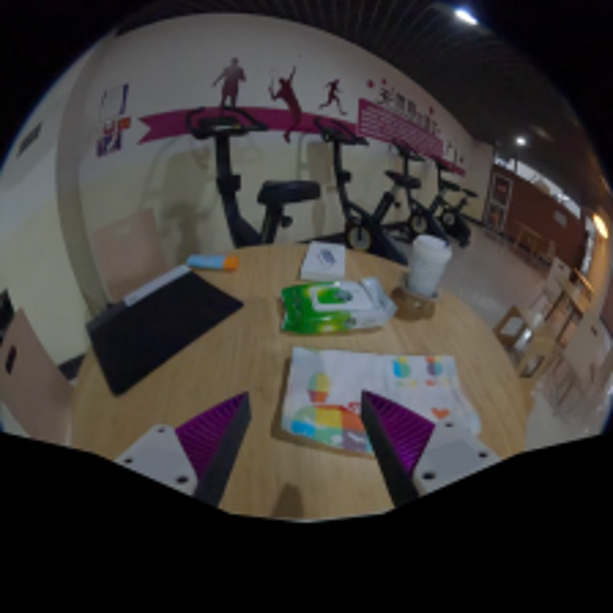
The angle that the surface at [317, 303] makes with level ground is 10 deg.
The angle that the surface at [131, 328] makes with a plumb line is 86 deg.
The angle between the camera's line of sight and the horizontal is 37 deg.
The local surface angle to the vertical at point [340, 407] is 85 deg.
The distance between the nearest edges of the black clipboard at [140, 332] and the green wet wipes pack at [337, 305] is 83 millimetres.
